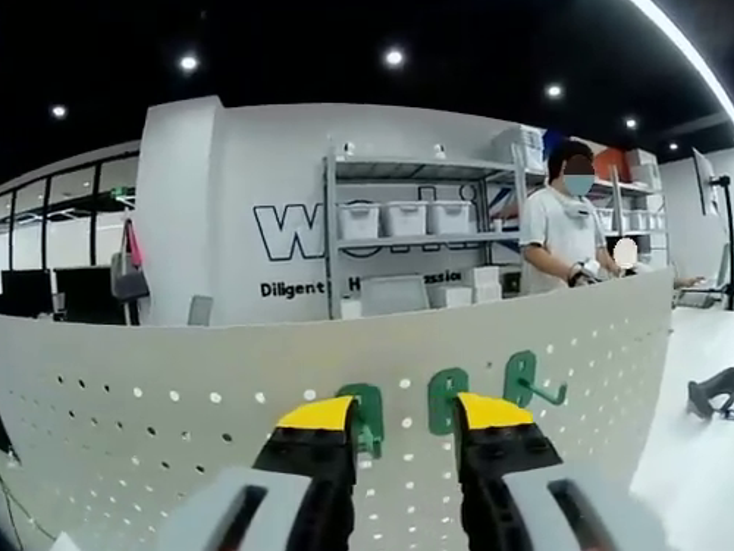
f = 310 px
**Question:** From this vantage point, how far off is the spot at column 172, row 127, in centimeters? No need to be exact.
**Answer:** 201 cm

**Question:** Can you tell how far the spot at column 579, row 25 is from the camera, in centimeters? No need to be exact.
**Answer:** 149 cm

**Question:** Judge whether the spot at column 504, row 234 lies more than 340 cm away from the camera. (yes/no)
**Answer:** no

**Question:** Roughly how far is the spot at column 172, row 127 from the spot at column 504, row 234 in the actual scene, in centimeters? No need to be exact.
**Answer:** 285 cm

